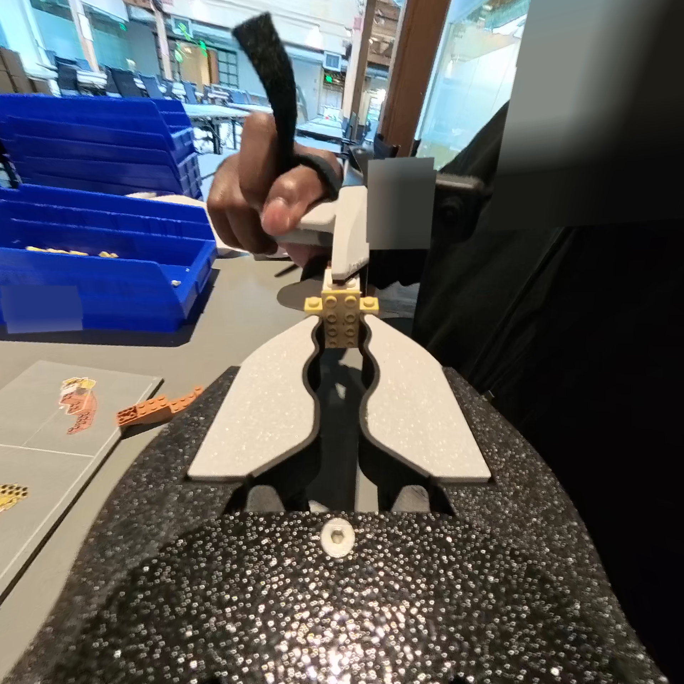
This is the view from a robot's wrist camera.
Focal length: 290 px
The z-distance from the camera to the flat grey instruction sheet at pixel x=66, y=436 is 24.6 centimetres.
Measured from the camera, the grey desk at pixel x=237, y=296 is 46.7 centimetres away.
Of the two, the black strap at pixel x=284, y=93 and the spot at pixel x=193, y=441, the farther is the black strap at pixel x=284, y=93.
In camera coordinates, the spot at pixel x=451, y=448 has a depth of 6.8 centimetres.
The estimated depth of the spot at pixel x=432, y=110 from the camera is 455.8 centimetres.
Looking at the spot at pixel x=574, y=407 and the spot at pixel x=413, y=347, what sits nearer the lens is the spot at pixel x=413, y=347.
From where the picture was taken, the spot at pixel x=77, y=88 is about 372.4 centimetres away.
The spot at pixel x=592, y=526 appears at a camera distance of 17.1 centimetres.
